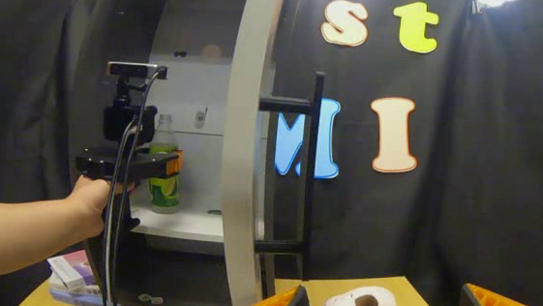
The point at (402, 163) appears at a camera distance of 94.2 cm.
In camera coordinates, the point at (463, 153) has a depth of 87.9 cm.
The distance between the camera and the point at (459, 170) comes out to 88.0 cm.
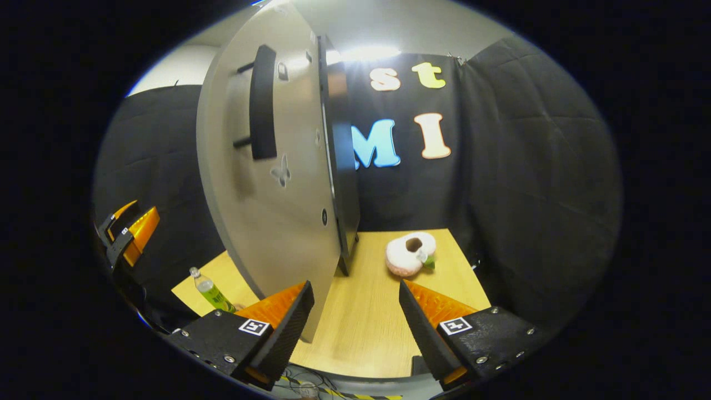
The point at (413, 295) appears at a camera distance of 11.1 cm.
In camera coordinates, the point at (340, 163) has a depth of 45.1 cm.
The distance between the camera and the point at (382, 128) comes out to 81.9 cm.
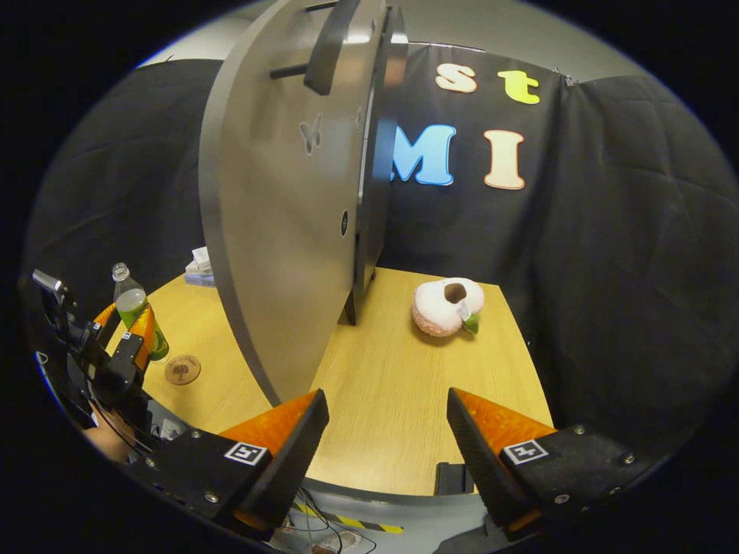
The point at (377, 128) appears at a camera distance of 34.2 cm.
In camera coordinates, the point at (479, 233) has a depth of 80.0 cm.
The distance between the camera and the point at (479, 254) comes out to 82.6 cm.
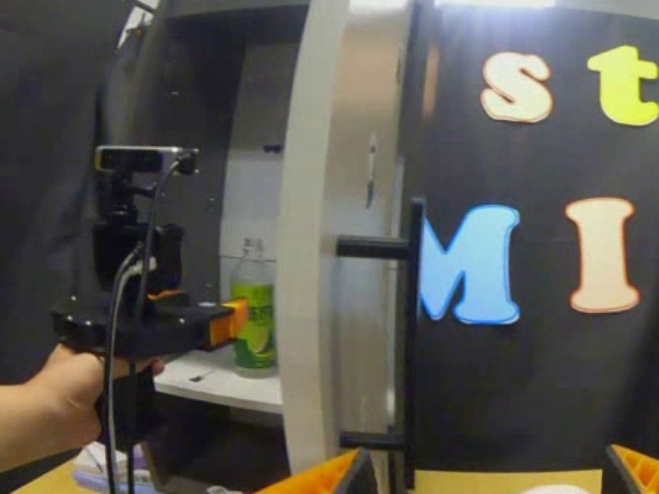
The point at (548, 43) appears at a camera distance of 100.6 cm.
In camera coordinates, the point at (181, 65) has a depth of 60.8 cm.
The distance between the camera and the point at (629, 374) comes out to 79.8 cm.
